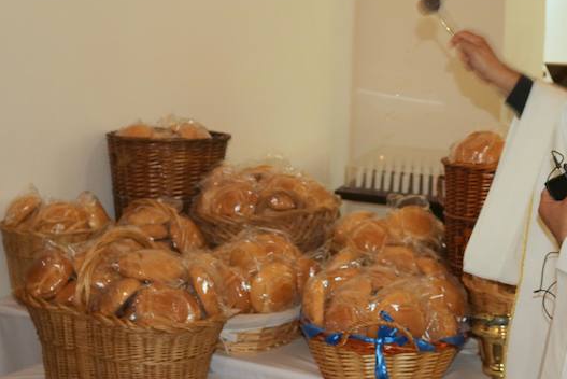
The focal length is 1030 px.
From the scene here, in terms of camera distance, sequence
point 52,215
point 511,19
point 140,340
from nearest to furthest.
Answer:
point 140,340, point 52,215, point 511,19

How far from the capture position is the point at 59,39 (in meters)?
3.97

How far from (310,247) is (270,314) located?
684 millimetres

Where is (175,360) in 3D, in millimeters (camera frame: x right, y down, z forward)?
(-297, 473, 2898)

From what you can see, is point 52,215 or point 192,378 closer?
point 192,378

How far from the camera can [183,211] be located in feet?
13.3

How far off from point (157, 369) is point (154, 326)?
0.47 feet

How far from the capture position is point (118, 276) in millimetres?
3004

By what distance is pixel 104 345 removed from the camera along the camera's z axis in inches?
114

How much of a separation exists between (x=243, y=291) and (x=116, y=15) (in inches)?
58.9

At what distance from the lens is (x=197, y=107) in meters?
4.72

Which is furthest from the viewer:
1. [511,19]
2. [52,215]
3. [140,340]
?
[511,19]

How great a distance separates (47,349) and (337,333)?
86 cm

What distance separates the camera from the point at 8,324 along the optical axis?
3.72 metres

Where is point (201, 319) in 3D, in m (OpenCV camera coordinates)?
(-0.23, 0.36, 2.91)

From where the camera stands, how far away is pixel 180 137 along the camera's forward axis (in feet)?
13.2

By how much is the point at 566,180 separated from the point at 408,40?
3283 mm

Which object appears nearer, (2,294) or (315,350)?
(315,350)

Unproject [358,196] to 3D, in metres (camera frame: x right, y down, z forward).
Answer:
(0.40, 0.04, 5.49)

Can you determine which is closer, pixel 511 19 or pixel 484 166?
pixel 484 166

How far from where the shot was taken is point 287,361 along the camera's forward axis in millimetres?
3257

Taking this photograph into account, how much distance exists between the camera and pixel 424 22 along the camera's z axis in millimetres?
5548

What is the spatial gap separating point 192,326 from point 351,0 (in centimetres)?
334
